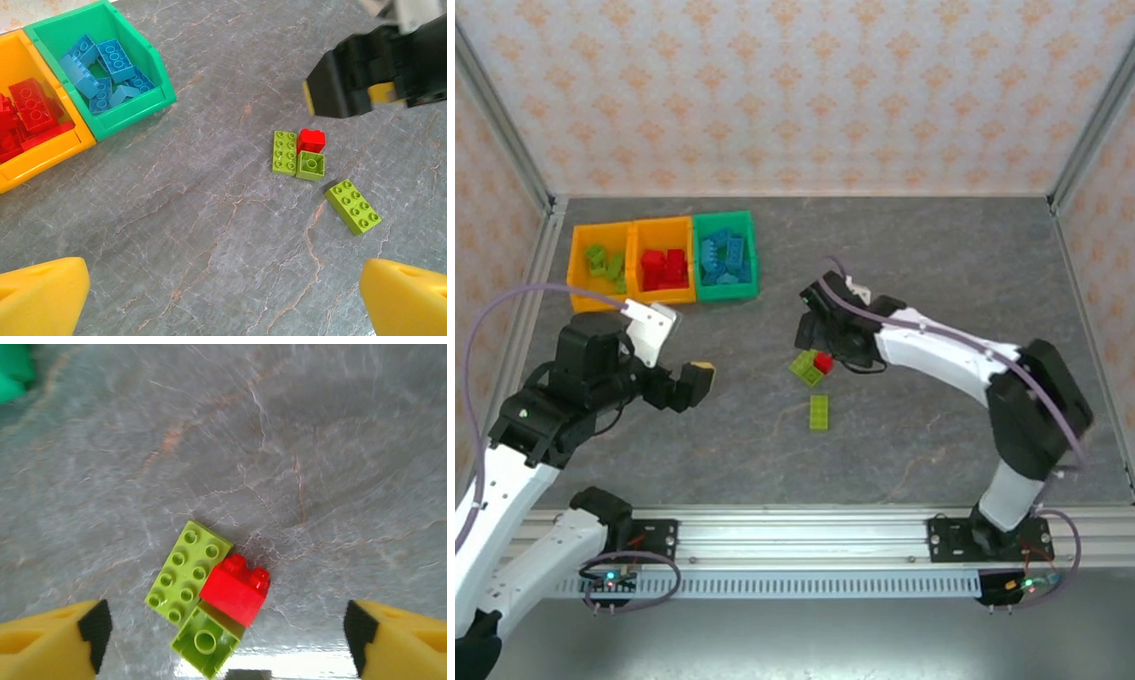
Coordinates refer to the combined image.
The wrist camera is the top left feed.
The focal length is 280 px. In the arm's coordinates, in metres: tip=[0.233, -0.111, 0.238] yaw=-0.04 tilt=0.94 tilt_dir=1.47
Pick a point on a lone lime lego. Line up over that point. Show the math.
Lone lime lego: pixel (353, 205)
Going straight down, the gripper lands at: (207, 301)
Gap right in the picture ≈ 0.176 m
Gap up in the picture ≈ 0.104 m
Picture right, in the arm's axes = (cos(yaw), sin(yaw)) = (cos(-0.04), sin(-0.04)) = (0.999, -0.040)
Picture up, in the arm's axes = (-sin(yaw), cos(yaw)) = (0.040, 0.999)
Move = gap right × picture right + gap up × picture up = 0.176 × (0.999, -0.040) + 0.104 × (0.040, 0.999) = (0.180, 0.097) m
New position = tip + move = (0.233, -0.111) + (0.180, 0.097) = (0.413, -0.014) m
Distance to move = √(0.180² + 0.097²) = 0.204 m
Already lined up (within 0.02 m)? 0.204 ≥ 0.02, so no
